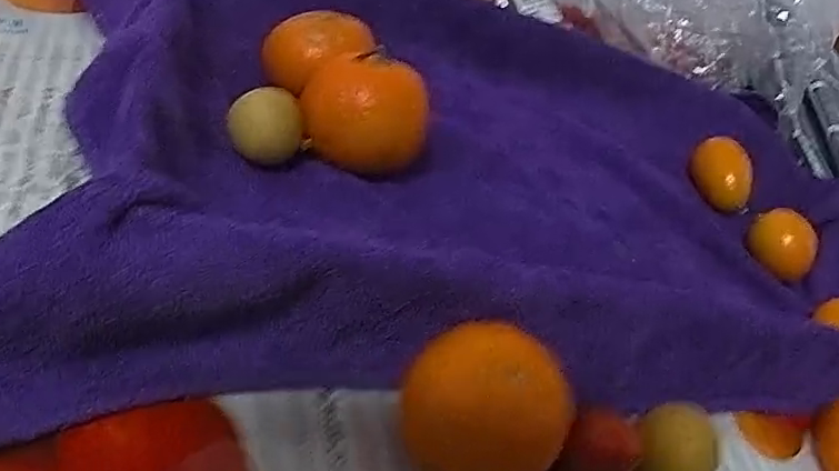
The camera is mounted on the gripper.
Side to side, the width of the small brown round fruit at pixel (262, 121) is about 2.3 centimeters.
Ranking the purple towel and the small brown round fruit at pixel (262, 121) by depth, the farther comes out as the purple towel.
